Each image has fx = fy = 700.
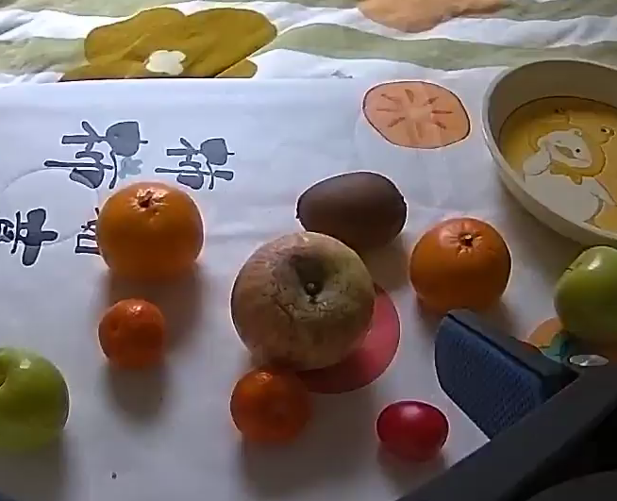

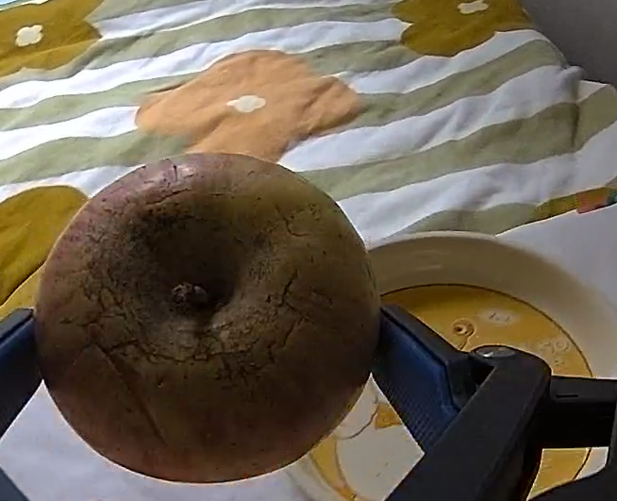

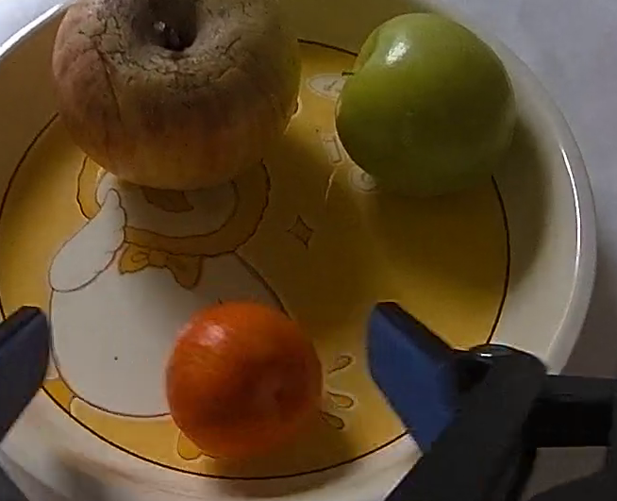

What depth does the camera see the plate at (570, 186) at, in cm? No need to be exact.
20
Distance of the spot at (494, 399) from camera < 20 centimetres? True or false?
True.
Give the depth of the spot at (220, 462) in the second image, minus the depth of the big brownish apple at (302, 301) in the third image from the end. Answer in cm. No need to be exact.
-22
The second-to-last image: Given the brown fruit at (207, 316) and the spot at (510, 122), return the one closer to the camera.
brown fruit at (207, 316)
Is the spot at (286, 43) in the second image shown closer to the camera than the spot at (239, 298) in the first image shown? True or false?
False.
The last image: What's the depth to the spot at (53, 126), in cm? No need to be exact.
23
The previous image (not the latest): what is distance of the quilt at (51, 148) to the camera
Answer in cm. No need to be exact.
87
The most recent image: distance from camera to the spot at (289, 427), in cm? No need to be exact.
17
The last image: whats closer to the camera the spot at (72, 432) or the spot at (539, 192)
spot at (72, 432)
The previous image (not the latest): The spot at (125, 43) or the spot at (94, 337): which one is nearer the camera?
spot at (94, 337)
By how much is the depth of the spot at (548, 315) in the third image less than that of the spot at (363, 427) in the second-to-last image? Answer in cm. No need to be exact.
18
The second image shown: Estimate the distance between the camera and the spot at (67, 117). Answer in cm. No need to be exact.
93
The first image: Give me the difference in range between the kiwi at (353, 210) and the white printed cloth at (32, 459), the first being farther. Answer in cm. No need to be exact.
9
